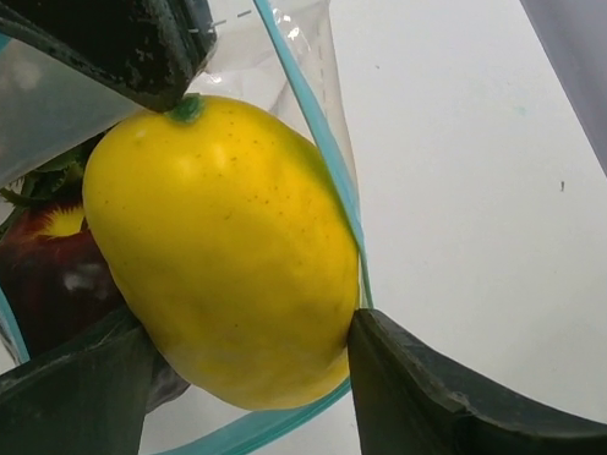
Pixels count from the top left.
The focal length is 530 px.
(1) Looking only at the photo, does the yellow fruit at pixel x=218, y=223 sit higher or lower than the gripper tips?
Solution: higher
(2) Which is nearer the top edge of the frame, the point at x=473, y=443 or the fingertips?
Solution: the fingertips
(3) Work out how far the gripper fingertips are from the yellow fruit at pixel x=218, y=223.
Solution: 5 cm
